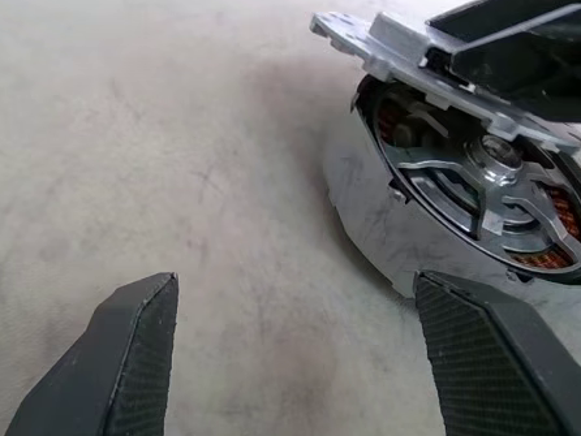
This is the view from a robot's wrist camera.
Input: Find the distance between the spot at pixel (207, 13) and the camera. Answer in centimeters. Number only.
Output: 22.6
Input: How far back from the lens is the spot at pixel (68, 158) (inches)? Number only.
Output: 5.5
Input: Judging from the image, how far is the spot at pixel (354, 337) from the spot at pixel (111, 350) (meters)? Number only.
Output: 0.080
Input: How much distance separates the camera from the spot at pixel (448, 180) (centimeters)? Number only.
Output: 15.0
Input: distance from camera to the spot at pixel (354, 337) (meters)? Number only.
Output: 0.135
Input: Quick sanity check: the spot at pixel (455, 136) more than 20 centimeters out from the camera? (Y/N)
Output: N
